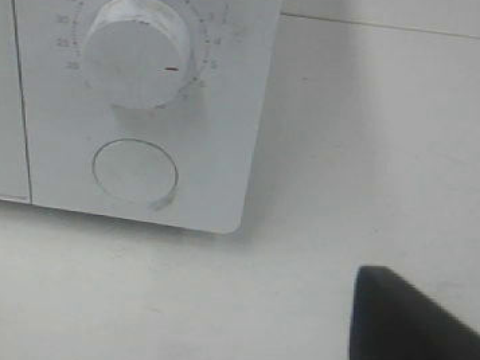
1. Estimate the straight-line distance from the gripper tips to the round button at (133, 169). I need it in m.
0.163
